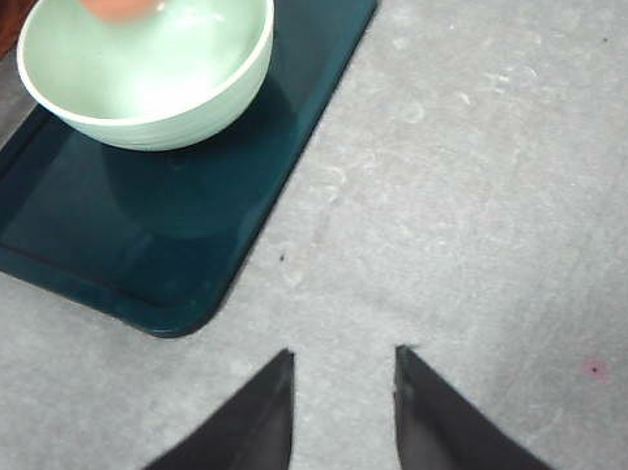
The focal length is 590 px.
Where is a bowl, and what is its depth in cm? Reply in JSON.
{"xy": [156, 82], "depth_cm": 35.6}
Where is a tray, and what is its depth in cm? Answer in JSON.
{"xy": [141, 236], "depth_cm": 31.3}
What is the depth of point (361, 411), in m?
0.268
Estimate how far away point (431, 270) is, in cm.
29.8
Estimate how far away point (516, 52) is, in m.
0.362
